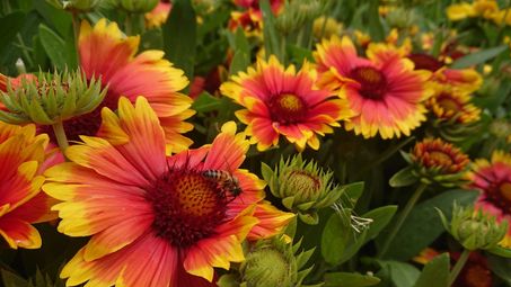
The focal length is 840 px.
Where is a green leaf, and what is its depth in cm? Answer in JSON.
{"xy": [425, 224], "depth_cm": 36.5}
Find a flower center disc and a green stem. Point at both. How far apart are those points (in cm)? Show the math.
Flower center disc: at (186, 206), depth ≈ 25.3 cm
Green stem: at (402, 218), depth ≈ 35.3 cm
Offset in the image plane ≈ 8.0 cm
Depth offset = 35.3 - 25.3 = 10.0 cm
Total distance = √(offset in the image plane² + depth offset²) = √(8.0² + 10.0²) = 12.8 cm
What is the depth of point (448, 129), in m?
0.389
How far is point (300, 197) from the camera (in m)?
0.269
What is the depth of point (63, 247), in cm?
27.7
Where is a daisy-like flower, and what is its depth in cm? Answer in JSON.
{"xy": [158, 215], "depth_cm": 25.3}
